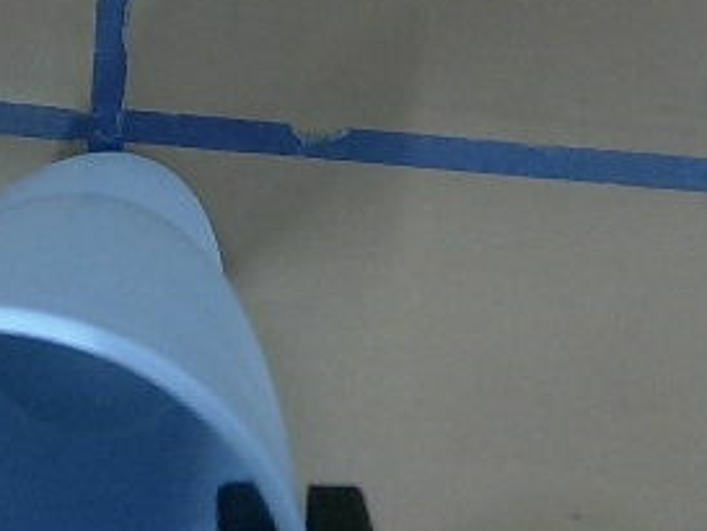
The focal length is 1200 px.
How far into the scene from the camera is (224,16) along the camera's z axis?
337 mm

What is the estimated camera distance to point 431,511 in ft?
1.260

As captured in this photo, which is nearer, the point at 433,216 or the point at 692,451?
the point at 433,216

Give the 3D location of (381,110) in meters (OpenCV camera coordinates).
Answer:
(0.008, -0.045, 0.347)

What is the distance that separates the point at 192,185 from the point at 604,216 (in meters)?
0.119

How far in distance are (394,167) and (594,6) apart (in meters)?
0.071

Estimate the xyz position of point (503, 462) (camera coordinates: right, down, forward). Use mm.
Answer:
(44, 58, 381)

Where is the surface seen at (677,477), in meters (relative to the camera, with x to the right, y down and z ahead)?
(0.095, 0.062, 0.385)

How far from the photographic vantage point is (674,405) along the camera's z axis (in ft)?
1.241

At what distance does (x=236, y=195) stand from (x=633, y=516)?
0.155 meters

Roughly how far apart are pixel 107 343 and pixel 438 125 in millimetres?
228

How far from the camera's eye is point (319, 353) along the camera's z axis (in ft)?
1.206

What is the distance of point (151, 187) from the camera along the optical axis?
0.311 metres

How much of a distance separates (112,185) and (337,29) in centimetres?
8.6

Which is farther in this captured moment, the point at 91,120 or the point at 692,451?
the point at 692,451

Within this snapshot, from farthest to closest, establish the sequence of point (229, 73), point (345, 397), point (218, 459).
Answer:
point (345, 397) > point (229, 73) > point (218, 459)

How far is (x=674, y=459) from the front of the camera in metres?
0.383

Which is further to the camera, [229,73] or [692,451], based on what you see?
[692,451]

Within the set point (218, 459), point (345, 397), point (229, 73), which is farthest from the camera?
point (345, 397)

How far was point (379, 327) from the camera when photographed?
1.202 feet

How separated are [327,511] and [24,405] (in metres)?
0.106

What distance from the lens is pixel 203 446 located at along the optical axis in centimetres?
23.5

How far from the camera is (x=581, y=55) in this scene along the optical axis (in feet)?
1.136
